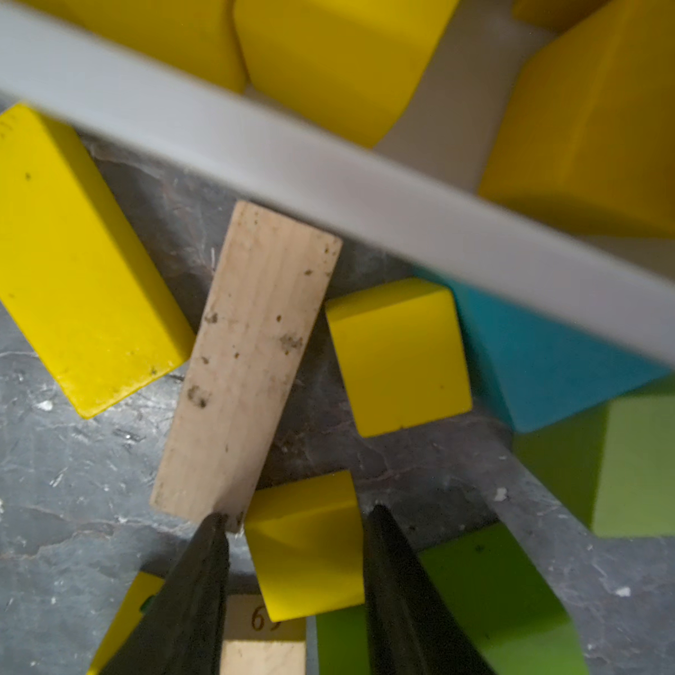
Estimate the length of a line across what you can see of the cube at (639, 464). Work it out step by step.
Real span ~ 3.1 cm
Edges: (637, 390), (641, 536)
Span in the image = sqrt((641 - 637)**2 + (536 - 390)**2) = 146 px
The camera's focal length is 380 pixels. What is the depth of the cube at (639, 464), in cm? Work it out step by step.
Depth = focal length * real span / span in the image = 380 * 3.1 / 146 = 8.1 cm
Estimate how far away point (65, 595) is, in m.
0.12
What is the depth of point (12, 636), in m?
0.12
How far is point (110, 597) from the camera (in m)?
0.12
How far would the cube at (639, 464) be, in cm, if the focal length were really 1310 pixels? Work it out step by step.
Depth = focal length * real span / span in the image = 1310 * 3.1 / 146 = 27.8 cm
